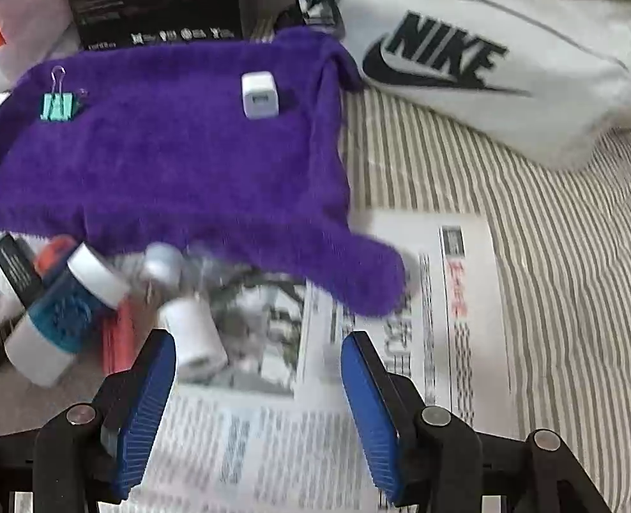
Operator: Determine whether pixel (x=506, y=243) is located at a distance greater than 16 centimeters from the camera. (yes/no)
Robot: yes
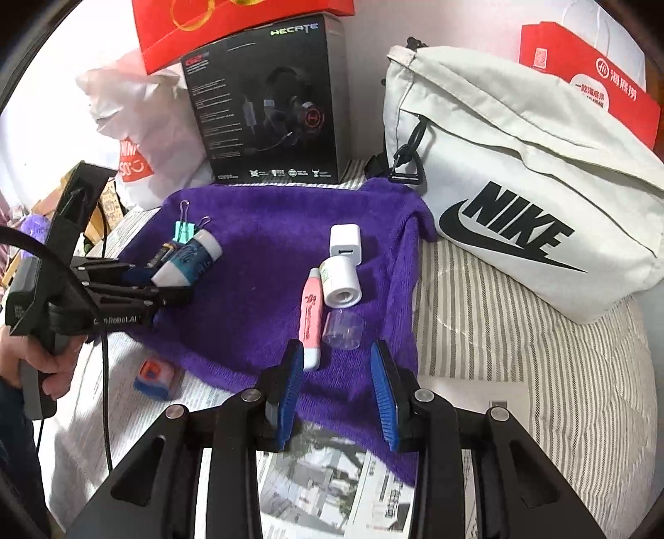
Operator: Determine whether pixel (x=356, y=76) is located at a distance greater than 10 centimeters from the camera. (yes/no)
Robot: yes
